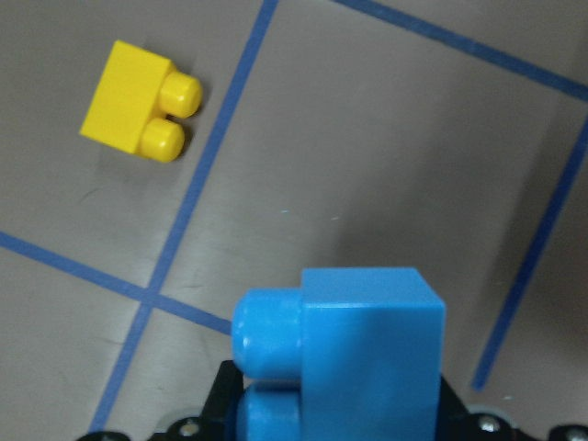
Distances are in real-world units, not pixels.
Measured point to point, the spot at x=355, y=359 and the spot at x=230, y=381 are 45 mm apart.
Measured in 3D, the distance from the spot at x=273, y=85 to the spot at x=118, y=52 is 101 mm.
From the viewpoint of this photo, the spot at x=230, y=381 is 135 mm away.
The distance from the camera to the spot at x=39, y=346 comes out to 303 mm.
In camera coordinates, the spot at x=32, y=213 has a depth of 301 mm.
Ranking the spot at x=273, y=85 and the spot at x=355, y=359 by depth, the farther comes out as the spot at x=273, y=85.
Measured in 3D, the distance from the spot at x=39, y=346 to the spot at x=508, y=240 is 340 mm.
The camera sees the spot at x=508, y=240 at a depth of 297 mm.
